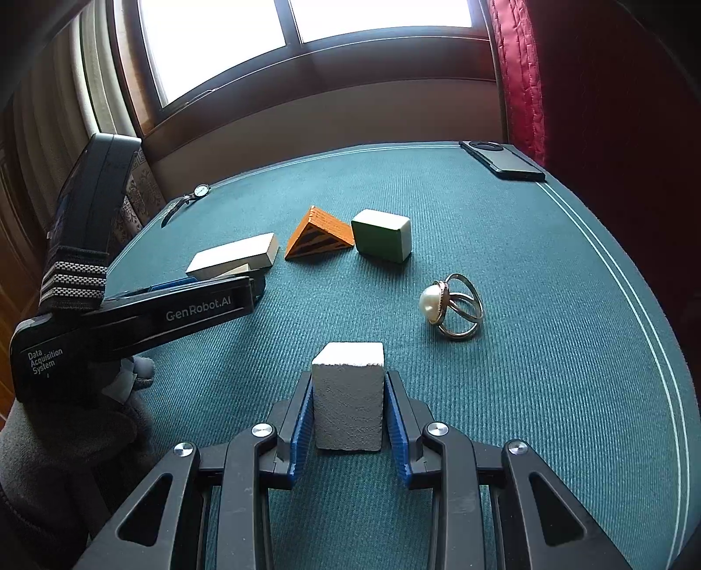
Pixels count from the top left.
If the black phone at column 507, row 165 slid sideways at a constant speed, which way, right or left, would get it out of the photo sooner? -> right
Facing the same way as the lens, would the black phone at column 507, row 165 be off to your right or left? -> right
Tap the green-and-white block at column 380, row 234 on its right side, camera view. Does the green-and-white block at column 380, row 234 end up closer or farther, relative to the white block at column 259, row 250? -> closer
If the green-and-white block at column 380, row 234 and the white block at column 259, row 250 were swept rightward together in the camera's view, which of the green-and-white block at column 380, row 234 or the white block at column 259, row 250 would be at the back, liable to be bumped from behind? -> the white block
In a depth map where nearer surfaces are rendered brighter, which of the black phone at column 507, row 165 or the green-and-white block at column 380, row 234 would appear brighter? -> the green-and-white block
